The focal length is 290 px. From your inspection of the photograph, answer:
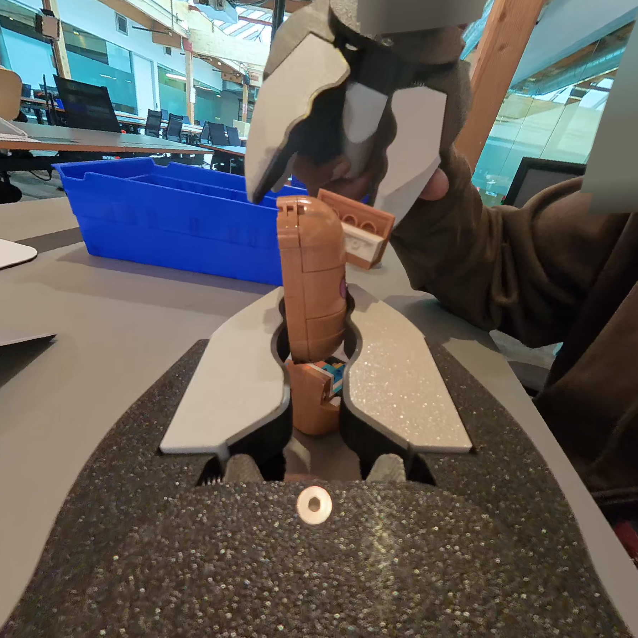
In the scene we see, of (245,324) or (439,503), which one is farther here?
(245,324)

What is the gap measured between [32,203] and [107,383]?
1.588 ft

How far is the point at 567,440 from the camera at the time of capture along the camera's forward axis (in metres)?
0.286

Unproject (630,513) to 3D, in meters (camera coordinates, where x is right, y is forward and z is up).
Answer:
(0.228, 0.216, -0.141)

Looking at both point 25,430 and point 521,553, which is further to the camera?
point 25,430

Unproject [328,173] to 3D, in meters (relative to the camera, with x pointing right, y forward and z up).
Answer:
(0.006, 0.186, 0.096)

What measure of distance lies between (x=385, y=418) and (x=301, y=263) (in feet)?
0.169

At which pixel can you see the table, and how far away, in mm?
(104, 319), 260 mm

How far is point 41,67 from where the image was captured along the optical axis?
14.698 feet

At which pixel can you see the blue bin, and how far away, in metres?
(167, 219), 0.327 metres

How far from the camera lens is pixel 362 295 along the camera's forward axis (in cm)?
11.6

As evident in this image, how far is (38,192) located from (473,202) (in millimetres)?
4021

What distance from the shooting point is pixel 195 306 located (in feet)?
1.014

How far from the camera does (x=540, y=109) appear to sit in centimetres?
372.9

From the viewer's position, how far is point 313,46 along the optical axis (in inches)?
5.20

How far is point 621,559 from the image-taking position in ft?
0.572

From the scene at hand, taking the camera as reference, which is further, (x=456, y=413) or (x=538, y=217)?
(x=538, y=217)

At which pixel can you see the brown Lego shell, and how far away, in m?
[313, 264], 0.092 m

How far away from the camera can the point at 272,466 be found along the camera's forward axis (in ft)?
0.586
